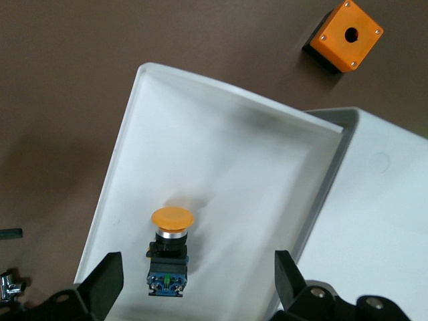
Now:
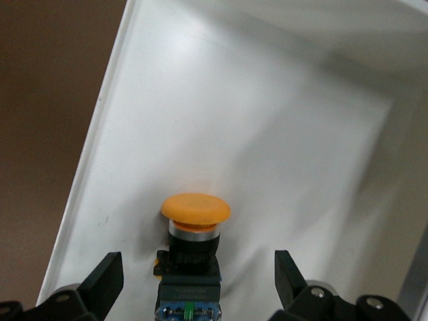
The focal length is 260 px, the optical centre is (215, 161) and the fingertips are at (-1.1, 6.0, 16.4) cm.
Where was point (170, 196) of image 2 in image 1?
[158, 209]
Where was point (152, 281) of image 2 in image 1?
[146, 260]
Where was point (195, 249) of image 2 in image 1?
[170, 242]
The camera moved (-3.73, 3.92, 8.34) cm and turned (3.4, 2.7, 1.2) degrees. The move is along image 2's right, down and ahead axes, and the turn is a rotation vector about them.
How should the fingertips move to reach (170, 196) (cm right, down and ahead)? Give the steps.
In image 1: (158, 209)
Lens distortion: small
Without the rotation = (158, 209) rotated by (-3.4, -2.7, -1.2) degrees = (145, 227)
Parallax in y = 227 - 196 = 31 px
Pixels from centre = 227 - 161 = 66 px
Depth = (focal length * move down - pixels from centre * move ahead) / parallax = (260 * 3.92 - 66 * 8.34) / 31 = (1019.2 - 550.44) / 31 = 468.76 / 31 = 15.1 cm
Right of the camera = (x - centre x) * depth / focal length = (170 - 215) * 15.1 / 260 = -2.6 cm
Down from the camera = (y - centre y) * depth / focal length = (196 - 161) * 15.1 / 260 = 2.0 cm
Offset = (right, down, depth) - fingertips = (-2.6, 2.0, 15.1) - (-1.1, 6.0, 16.4) = (-1.5, -4.0, -1.3) cm
Between the fingers? no
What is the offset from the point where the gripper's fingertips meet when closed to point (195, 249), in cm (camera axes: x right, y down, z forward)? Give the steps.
In image 1: (170, 242)
Lens distortion: small
Without the rotation = (170, 242) rotated by (-3.4, -2.7, -1.2) degrees = (158, 261)
Parallax in x = 158 - 195 = -37 px
Pixels from centre = 158 - 215 = -57 px
Depth = (focal length * move right - pixels from centre * move ahead) / parallax = (260 * (-3.73) - (-57) * 8.34) / (-37) = (-969.8 - (-475.38)) / (-37) = -494.42 / (-37) = 13.4 cm
Right of the camera = (x - centre x) * depth / focal length = (195 - 215) * 13.4 / 260 = -1.0 cm
Down from the camera = (y - centre y) * depth / focal length = (249 - 161) * 13.4 / 260 = 4.5 cm
Offset = (right, down, depth) - fingertips = (-1.0, 4.5, 13.4) - (-1.1, 6.0, 16.4) = (0.1, -1.5, -3.0) cm
Between the fingers? maybe
